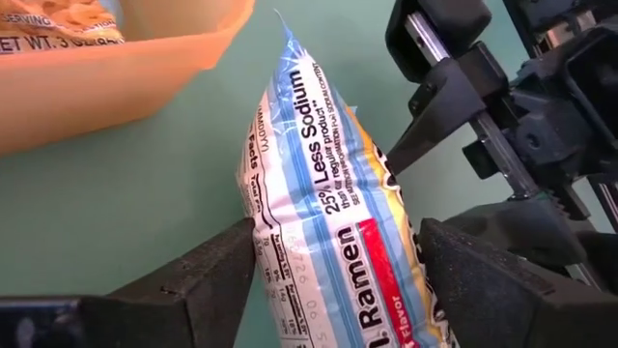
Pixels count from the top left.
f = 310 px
What is the fingertip distance to the yellow packet? (in m) Return JSON.
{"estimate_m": 0.102}
